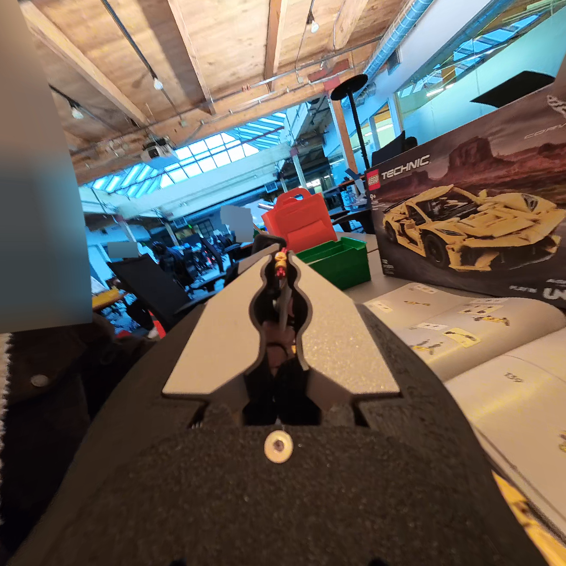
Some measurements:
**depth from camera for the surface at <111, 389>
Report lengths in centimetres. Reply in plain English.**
The distance between the lens and the surface at <111, 389> is 34.3cm.

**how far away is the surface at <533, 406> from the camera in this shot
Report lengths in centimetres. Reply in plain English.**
From the lens, the surface at <533, 406> is about 19.8cm away.

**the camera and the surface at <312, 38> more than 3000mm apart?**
Yes.

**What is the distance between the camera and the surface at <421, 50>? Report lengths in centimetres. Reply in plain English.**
The z-distance from the camera to the surface at <421, 50> is 384.8cm.

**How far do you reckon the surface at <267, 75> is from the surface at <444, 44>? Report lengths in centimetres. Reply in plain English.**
A straight line from the surface at <267, 75> to the surface at <444, 44> would be 277.8cm long.

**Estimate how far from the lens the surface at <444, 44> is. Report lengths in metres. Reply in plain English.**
Relative to the camera, the surface at <444, 44> sits at a depth of 3.517m.

